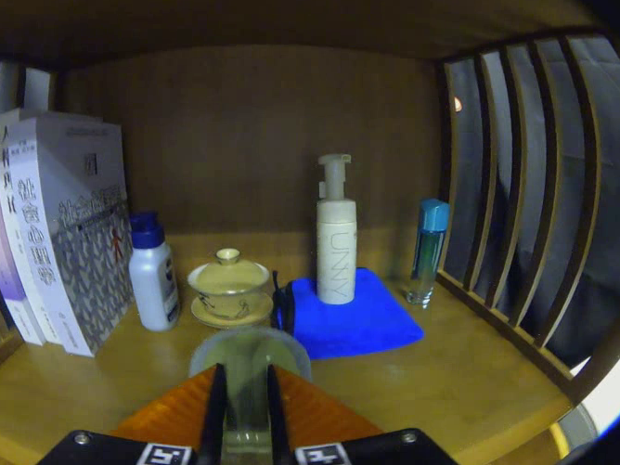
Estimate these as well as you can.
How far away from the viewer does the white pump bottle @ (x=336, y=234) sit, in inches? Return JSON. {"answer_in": 12.3}
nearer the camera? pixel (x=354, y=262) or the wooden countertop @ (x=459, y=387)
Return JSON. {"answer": "wooden countertop @ (x=459, y=387)"}
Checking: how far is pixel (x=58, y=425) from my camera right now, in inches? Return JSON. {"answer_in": 4.7}
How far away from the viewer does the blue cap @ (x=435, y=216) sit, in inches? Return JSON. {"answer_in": 12.5}
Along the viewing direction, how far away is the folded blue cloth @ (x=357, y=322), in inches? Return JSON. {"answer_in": 11.2}
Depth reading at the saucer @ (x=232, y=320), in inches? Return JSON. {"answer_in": 11.0}
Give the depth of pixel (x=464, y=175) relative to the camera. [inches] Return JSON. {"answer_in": 14.3}
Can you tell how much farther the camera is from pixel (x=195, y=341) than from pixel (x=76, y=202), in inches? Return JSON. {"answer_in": 2.2}
